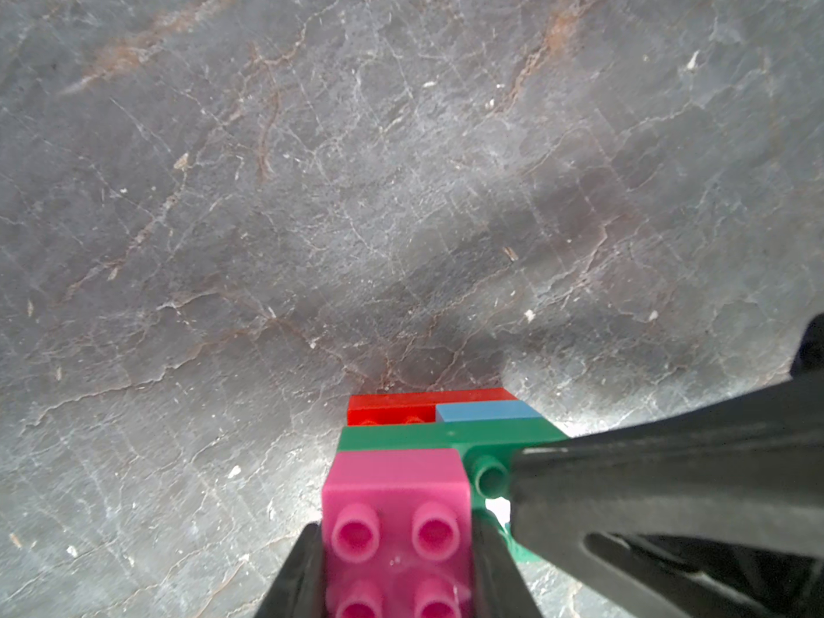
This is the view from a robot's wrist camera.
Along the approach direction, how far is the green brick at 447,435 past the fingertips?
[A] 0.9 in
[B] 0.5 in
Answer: [A] 0.9 in
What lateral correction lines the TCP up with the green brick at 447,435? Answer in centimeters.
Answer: 1.5 cm right.
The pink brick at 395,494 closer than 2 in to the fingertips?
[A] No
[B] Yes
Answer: [B] Yes
